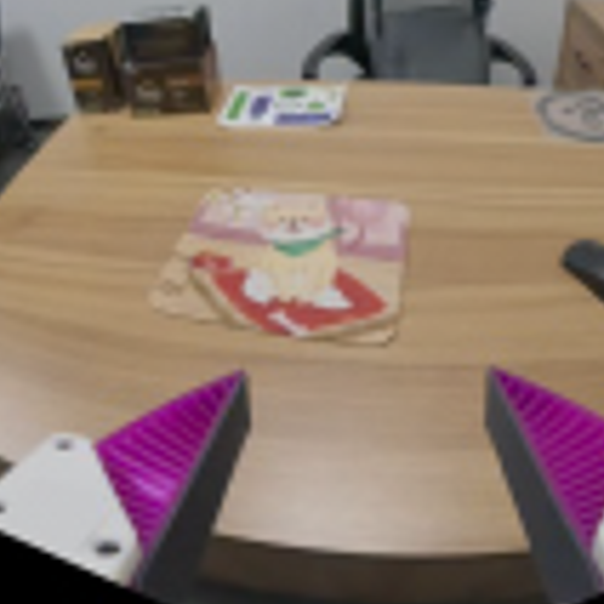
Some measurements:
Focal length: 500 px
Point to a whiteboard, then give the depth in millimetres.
can't see any whiteboard

How far is the spot at (x=156, y=173) from me, looking through this camera (millimetres)?
around 673 mm

Which of the two, the spot at (x=105, y=555) or the desk @ (x=76, y=327), is further from the camera?
the desk @ (x=76, y=327)

